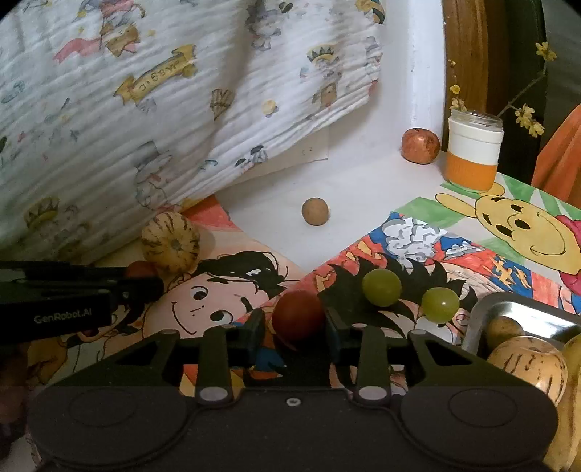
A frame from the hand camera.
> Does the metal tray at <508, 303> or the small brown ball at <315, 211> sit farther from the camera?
The small brown ball.
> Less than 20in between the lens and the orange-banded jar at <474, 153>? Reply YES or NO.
YES.
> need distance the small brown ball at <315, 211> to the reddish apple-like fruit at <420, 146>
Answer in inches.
Approximately 9.6in.
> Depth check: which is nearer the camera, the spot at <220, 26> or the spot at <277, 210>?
The spot at <220, 26>.
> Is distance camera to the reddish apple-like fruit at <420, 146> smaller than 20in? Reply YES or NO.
YES.
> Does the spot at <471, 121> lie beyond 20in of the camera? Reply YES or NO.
NO.
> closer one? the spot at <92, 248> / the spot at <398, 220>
The spot at <92, 248>.
